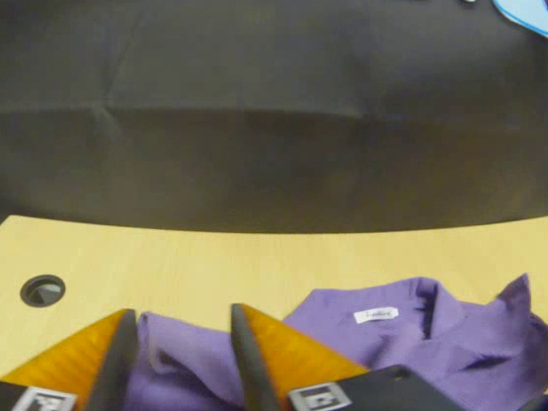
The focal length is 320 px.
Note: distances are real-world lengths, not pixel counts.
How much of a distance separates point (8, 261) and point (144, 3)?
0.438 m

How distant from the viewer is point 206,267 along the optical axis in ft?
1.236

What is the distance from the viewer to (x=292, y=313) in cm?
32.1

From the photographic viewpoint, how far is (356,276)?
0.388 m

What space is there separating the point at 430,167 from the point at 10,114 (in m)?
0.656

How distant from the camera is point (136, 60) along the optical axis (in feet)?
1.095

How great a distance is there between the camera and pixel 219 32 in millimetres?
322

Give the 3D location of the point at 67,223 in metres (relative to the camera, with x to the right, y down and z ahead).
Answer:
(-0.309, 0.039, 0.405)

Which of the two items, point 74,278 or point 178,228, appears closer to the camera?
point 74,278

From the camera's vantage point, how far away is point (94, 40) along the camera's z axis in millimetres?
312

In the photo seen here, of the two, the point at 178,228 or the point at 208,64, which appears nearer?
the point at 208,64

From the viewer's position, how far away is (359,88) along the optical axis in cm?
36.2

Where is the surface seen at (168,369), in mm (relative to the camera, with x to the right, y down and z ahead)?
(-79, 165, 231)

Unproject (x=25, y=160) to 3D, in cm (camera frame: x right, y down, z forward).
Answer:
(-40.4, -7.9, 39.6)

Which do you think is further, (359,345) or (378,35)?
(378,35)

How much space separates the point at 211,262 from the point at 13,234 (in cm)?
31.1

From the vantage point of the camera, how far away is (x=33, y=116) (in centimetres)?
35.8

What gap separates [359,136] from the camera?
15.56 inches

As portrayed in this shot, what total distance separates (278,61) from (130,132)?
0.736 feet

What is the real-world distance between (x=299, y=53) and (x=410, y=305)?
0.353 meters

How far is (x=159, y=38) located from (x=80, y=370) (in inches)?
15.51
